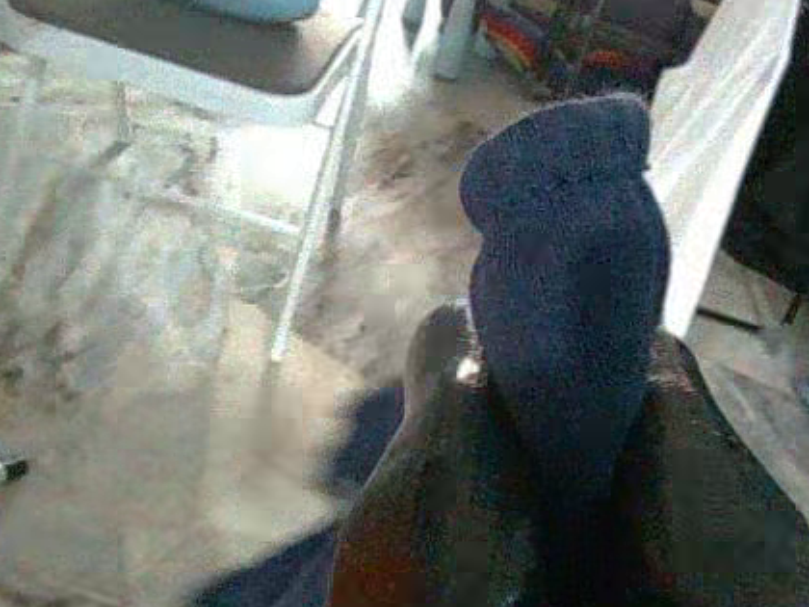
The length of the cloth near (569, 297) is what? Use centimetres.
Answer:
3 cm
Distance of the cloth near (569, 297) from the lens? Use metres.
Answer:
0.06 m
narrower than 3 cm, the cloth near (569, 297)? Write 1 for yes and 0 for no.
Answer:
1
